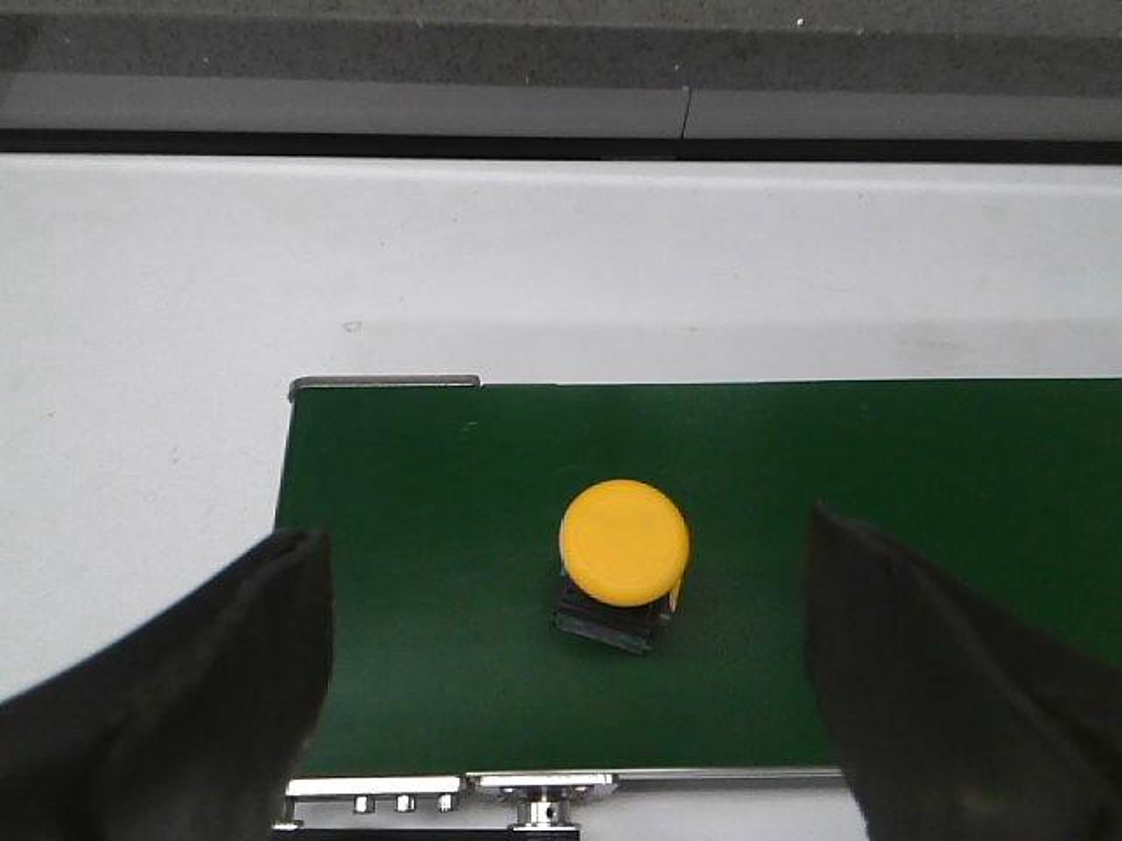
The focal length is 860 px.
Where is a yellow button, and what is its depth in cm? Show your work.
Pixel: (624, 535)
Edges: (560, 542), (688, 542)
Span in pixels = 688 - 560 = 128 px
Actual span ≈ 4.1 cm
Distance = focal length · actual span / span in pixels = 860 · 4.1 / 128 = 27.5 cm
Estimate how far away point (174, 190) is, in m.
0.500
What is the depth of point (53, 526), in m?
0.401
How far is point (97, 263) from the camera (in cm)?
47.4
